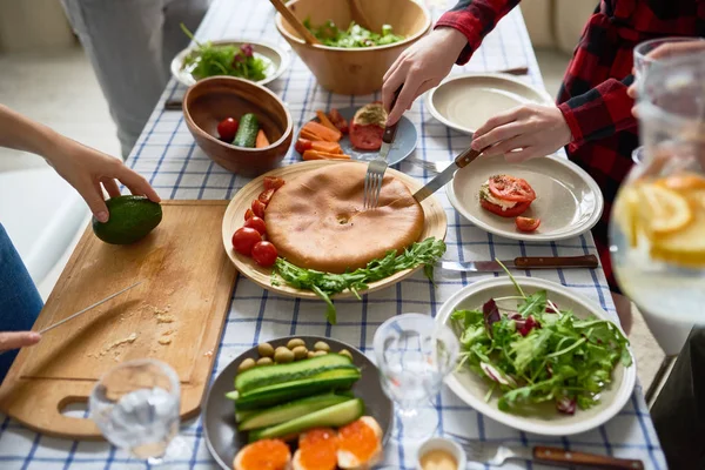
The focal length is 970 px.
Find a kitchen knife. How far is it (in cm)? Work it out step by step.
Location: (523, 263)
Edge pixels: (441, 267), (597, 261)
Apparent size = √((597 - 441)² + (267 - 261)²) = 156 px
Actual size ≈ 21.4 cm
Distance from the camera = focal length · actual size / apparent size = 970 · 21.4 / 156 = 133.1 cm
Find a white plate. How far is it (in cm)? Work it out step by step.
Location: (549, 415)
Edge pixels: (457, 293), (603, 422)
Apparent size = √((603 - 457)² + (422 - 293)²) = 195 px
Actual size ≈ 23.3 cm
Distance from the camera = focal length · actual size / apparent size = 970 · 23.3 / 195 = 115.9 cm
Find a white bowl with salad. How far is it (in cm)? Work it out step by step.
Location: (538, 356)
Edge pixels: (440, 311), (628, 398)
Apparent size = √((628 - 440)² + (398 - 311)²) = 207 px
Actual size ≈ 25.0 cm
Distance from the camera = focal length · actual size / apparent size = 970 · 25.0 / 207 = 117.1 cm
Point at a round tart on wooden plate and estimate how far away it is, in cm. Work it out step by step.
Location: (333, 222)
Edge pixels: (222, 227), (443, 215)
Apparent size = √((443 - 222)² + (227 - 215)²) = 221 px
Actual size ≈ 31.6 cm
Distance from the camera = focal length · actual size / apparent size = 970 · 31.6 / 221 = 138.7 cm
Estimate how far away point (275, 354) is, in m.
1.170
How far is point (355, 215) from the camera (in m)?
1.387
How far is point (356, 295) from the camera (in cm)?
125.6
